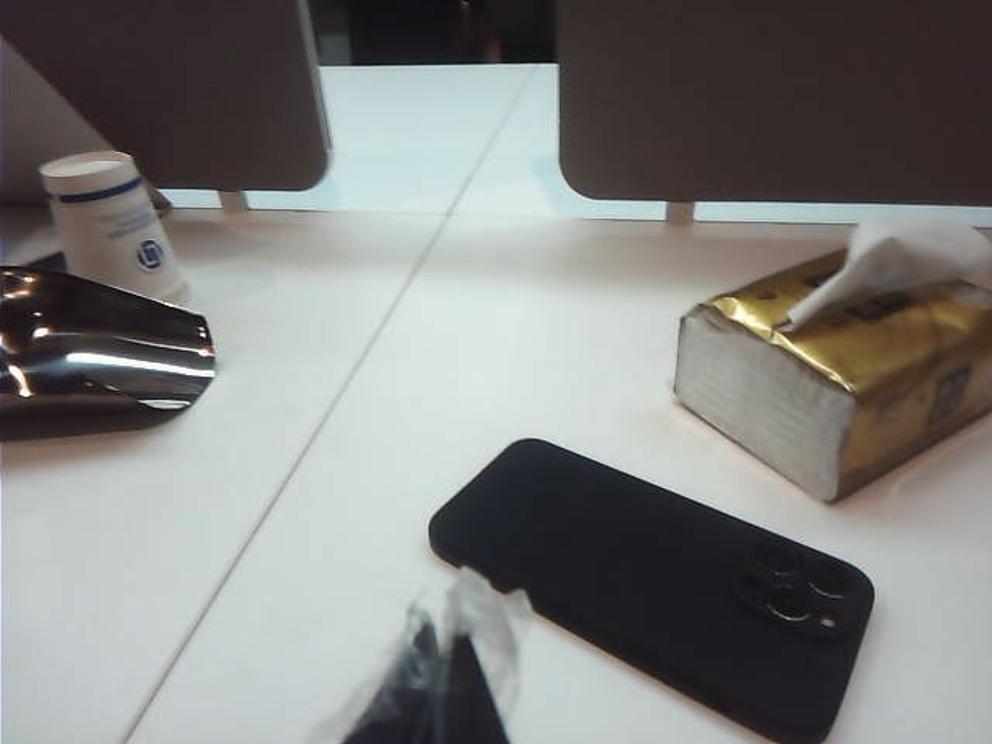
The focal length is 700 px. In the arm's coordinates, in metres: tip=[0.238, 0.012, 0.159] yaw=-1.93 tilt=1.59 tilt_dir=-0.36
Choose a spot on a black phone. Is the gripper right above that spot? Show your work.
Black phone: at (651, 582)
Spot straight below the gripper: below the image
Offset right in the image ≈ 0.055 m
Offset up in the image ≈ 0.131 m
Image right, in the arm's axes = (cos(yaw), sin(yaw)) = (cos(-1.93), sin(-1.93)) = (-0.352, -0.936)
Image up, in the arm's axes = (-sin(yaw), cos(yaw)) = (0.936, -0.352)
Move = offset right · image right + offset up · image up = 0.055 · (-0.352, -0.936) + 0.131 · (0.936, -0.352) = (0.103, -0.098) m
Goal = tip + move = (0.238, 0.012) + (0.103, -0.098) = (0.341, -0.086) m
Distance to move = √(0.103² + (-0.098)²) = 0.142 m
Lined up (within 0.02 m)? 0.142 ≥ 0.02, so no
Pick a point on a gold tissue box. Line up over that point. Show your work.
Gold tissue box: at (845, 380)
Spot straight below the gripper: below the image
Offset right in the image ≈ 0.139 m
Offset up in the image ≈ 0.186 m
Image right, in the arm's axes = (cos(yaw), sin(yaw)) = (cos(-1.93), sin(-1.93)) = (-0.352, -0.936)
Image up, in the arm's axes = (-sin(yaw), cos(yaw)) = (0.936, -0.352)
Move = offset right · image right + offset up · image up = 0.139 · (-0.352, -0.936) + 0.186 · (0.936, -0.352) = (0.125, -0.196) m
Goal = tip + move = (0.238, 0.012) + (0.125, -0.196) = (0.363, -0.184) m
Distance to move = √(0.125² + (-0.196)²) = 0.232 m
Lined up before moving (within 0.02 m)? 0.232 ≥ 0.02, so no
